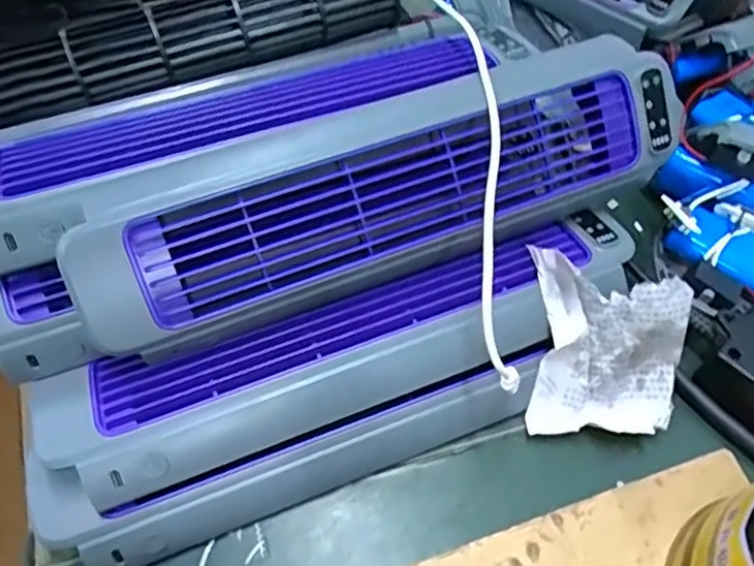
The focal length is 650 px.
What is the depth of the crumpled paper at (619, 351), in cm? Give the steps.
Edge pixels: (554, 248), (554, 435)
Real size: about 9.3 cm
Size in the image = 435 - 248 = 187 px
Depth = focal length * real size / size in the image = 650 * 9.3 / 187 = 32.3 cm
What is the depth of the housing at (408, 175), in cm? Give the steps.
Edge pixels: (69, 296), (676, 94)
Real size: about 31.1 cm
Size in the image = sqrt((676 - 69)^2 + (296 - 94)^2) = 640 px
Depth = focal length * real size / size in the image = 650 * 31.1 / 640 = 31.6 cm
